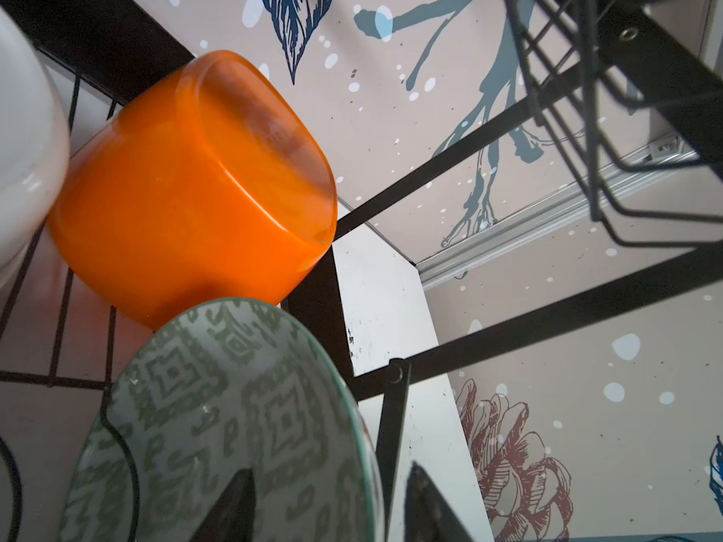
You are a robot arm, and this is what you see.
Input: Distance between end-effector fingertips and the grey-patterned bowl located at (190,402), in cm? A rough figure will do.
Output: approx 7 centimeters
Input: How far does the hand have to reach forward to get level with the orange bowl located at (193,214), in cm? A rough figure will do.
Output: Roughly 6 centimeters ahead of the tips.
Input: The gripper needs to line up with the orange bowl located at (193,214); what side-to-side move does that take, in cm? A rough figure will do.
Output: Approximately 5 centimeters to the left.
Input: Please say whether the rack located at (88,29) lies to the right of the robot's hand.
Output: no
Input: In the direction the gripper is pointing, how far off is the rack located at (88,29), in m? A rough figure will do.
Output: Estimated 0.14 meters.
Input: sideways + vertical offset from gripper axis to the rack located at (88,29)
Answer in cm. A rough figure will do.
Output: It's 11 centimeters to the left and 12 centimeters up.
